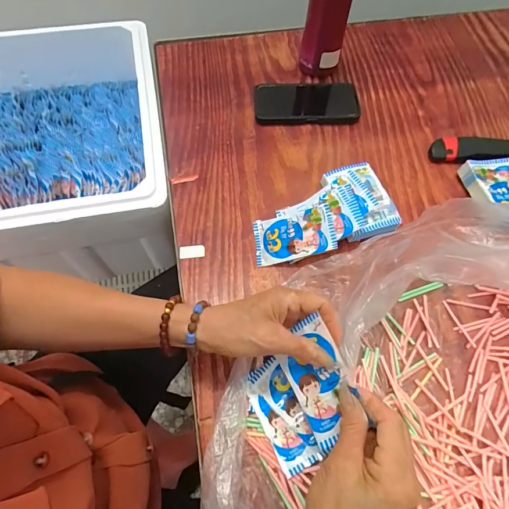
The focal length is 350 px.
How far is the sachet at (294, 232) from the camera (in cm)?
45.6
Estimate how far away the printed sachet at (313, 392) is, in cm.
31.9
